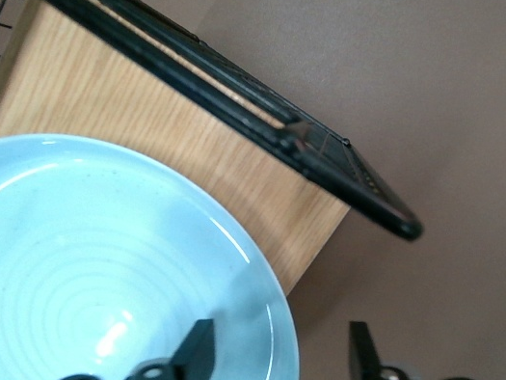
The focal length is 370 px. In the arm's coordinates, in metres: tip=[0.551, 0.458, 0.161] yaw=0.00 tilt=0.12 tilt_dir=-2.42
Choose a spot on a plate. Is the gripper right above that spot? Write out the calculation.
Plate: at (118, 254)
Going straight down, the gripper lands at: (283, 340)
Gap right in the picture ≈ -0.072 m
Gap up in the picture ≈ 0.039 m
Picture right, in the arm's axes = (cos(yaw), sin(yaw)) = (cos(0.00), sin(0.00)) = (1.000, 0.000)
Picture up, in the arm's axes = (-sin(yaw), cos(yaw)) = (0.000, 1.000)
Move = gap right × picture right + gap up × picture up = -0.072 × (1.000, 0.000) + 0.039 × (0.000, 1.000) = (-0.072, 0.039) m
Target = tip + move = (0.551, 0.458) + (-0.072, 0.039) = (0.479, 0.497) m
Distance to move = √((-0.072)² + 0.039²) = 0.082 m
Lined up (within 0.02 m)? 0.082 ≥ 0.02, so no
